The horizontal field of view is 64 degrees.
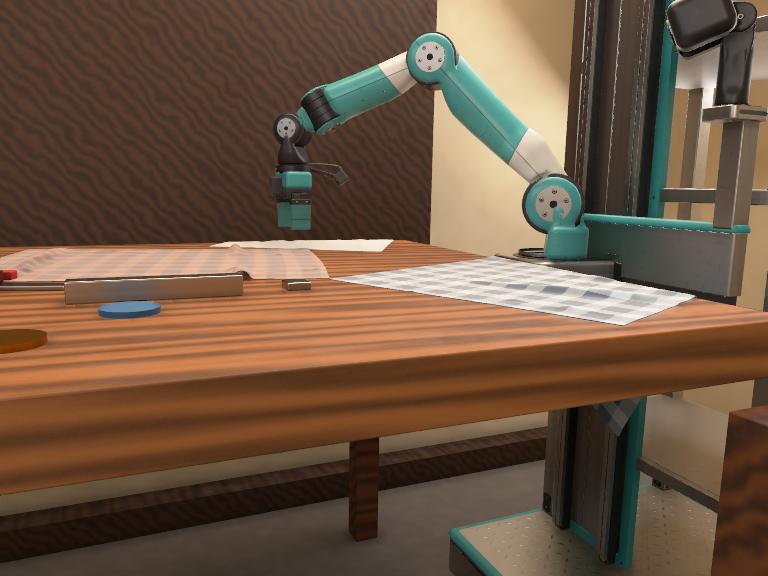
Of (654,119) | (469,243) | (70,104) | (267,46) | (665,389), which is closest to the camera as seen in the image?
(665,389)

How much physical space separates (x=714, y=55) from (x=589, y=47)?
0.228m

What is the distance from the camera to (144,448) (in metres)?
0.393

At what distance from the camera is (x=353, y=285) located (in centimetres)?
78.8

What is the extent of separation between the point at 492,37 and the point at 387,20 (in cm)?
45.4

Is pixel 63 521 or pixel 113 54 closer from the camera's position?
pixel 113 54

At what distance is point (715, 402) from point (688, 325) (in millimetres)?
1692

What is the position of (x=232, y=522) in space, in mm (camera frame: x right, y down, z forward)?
(-411, 636, 1672)

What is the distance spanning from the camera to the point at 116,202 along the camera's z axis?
137.0 centimetres

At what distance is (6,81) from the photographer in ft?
4.118

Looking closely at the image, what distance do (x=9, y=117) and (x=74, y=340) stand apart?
3.333ft

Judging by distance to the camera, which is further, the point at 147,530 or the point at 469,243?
the point at 469,243

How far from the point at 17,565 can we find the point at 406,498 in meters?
1.003

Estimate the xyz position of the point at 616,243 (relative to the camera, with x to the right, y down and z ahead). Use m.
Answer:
(0.430, -0.082, 1.141)

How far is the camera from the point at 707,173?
2024 mm

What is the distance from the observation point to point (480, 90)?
3.714 ft

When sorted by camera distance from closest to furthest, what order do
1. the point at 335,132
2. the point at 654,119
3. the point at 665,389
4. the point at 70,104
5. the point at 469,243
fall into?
the point at 665,389 < the point at 654,119 < the point at 70,104 < the point at 335,132 < the point at 469,243

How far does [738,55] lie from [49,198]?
1.304 meters

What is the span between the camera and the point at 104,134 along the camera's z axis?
134.0 cm

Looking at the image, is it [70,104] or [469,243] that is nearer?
[70,104]

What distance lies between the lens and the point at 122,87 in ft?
4.395

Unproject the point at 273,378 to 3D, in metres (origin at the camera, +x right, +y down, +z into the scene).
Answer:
(-0.075, 0.062, 0.420)

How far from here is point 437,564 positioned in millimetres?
1503
